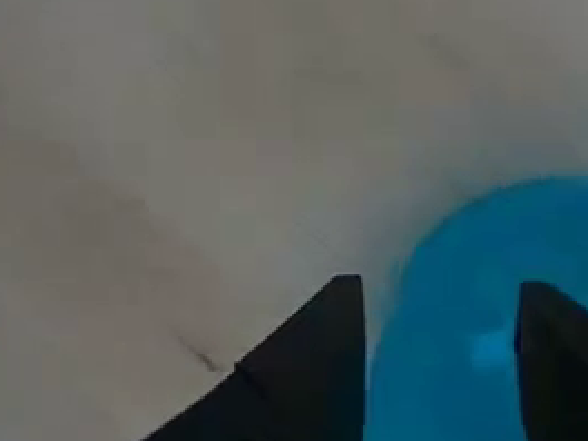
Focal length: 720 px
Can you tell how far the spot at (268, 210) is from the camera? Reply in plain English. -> The distance between the lens and the spot at (268, 210) is 205 millimetres.
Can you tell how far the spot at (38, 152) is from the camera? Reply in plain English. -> From the viewpoint of this photo, the spot at (38, 152) is 202 millimetres away.
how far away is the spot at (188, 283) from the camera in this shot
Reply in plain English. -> The z-distance from the camera to the spot at (188, 283) is 213 millimetres.
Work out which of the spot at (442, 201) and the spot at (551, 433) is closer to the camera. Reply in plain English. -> From the camera's viewpoint, the closer of the spot at (442, 201) and the spot at (551, 433) is the spot at (551, 433).
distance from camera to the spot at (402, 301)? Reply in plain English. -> Along the camera's viewing axis, the spot at (402, 301) is 211 millimetres out.
